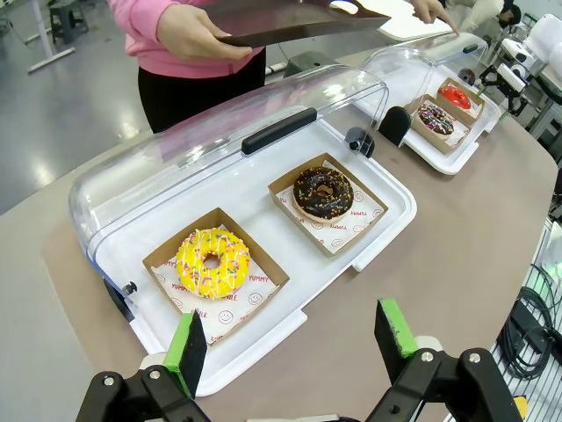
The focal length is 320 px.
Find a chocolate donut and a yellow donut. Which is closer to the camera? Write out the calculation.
Chocolate donut: pixel (322, 192), depth ≈ 47.8 cm
Yellow donut: pixel (213, 283), depth ≈ 37.8 cm
Compare the depths: 37.8 < 47.8
Closer to the camera: yellow donut
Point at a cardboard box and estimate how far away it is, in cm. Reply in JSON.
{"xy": [287, 179], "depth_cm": 48.6}
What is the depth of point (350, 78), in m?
0.389
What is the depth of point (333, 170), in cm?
51.0
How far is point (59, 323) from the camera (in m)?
0.359
